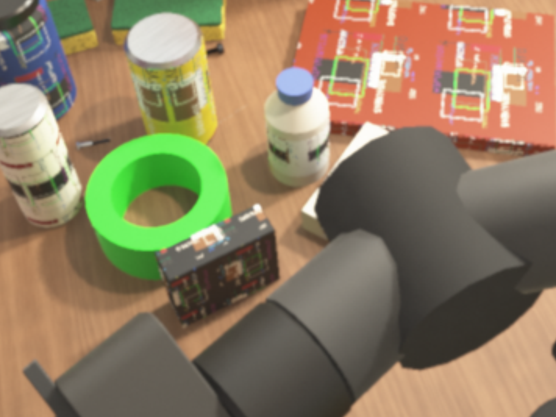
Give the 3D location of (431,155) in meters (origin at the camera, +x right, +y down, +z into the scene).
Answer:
(0.066, -0.023, 0.361)

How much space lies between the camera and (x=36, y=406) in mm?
662

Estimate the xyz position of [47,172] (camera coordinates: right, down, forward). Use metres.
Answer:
(-0.185, -0.029, 0.689)

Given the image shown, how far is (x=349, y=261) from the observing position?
0.34 metres

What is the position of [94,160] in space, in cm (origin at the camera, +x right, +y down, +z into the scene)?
(-16.9, -4.5, 78.9)

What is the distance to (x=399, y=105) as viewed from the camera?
2.568 feet

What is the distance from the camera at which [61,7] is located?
2.841ft

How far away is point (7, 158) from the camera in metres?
0.67

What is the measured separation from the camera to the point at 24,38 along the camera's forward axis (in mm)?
720

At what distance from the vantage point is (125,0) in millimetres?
869

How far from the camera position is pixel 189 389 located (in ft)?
1.05

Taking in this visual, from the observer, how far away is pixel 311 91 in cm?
68.4

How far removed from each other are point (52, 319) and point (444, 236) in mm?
447
